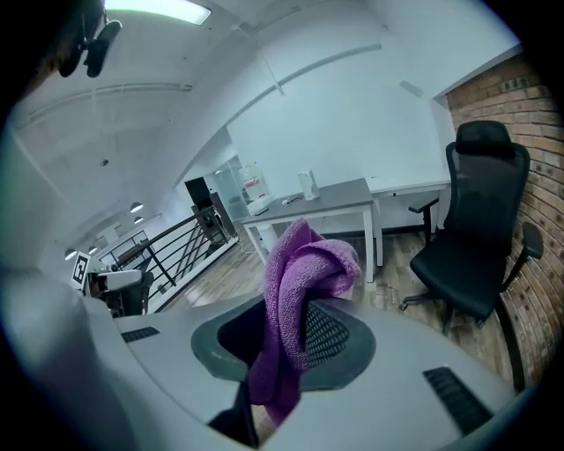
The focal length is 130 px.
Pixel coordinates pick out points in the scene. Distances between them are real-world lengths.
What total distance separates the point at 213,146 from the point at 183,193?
9.249 ft

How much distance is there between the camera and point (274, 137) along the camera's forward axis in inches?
58.46

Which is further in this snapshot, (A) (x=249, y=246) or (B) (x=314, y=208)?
(A) (x=249, y=246)

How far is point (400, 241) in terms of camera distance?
1.22 metres

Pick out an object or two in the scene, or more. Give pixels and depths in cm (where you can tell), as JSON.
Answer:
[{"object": "cloth", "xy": [300, 291], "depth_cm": 8.7}, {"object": "black office chair", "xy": [477, 238]}, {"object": "grey desk", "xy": [317, 203], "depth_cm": 101.2}]

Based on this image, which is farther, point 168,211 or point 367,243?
point 168,211

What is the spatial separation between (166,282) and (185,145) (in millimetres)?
2774

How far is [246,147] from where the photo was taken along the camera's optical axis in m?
1.71

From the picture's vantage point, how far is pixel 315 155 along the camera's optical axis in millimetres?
1388

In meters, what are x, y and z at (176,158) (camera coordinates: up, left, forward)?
(1.706, 2.702, 2.600)

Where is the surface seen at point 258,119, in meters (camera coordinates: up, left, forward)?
(1.397, 0.334, 1.443)

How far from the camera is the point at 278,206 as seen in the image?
1401 mm

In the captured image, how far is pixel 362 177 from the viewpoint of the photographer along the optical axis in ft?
4.13

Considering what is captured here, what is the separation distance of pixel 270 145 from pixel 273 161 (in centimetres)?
20.8

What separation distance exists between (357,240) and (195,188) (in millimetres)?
5044

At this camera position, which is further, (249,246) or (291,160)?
(249,246)

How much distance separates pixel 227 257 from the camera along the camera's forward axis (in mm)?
2482

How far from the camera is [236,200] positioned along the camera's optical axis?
3.65m
